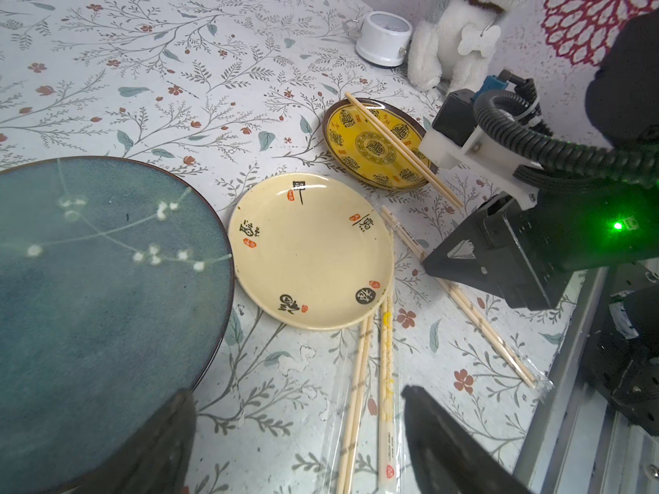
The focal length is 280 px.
Looking at the surface at (350, 431) and the surface at (482, 302), the camera sits closer to the surface at (350, 431).
As the crow flies, the surface at (219, 279) to the surface at (83, 294) is 9.1 centimeters.
In this image, the depth of the surface at (219, 279) is roughly 19.9 centimeters.
The surface at (350, 431) and the surface at (247, 456) are 6.9 centimeters apart.
The Euclidean distance from the surface at (360, 113) to the surface at (424, 103) measures 13.7 centimeters.
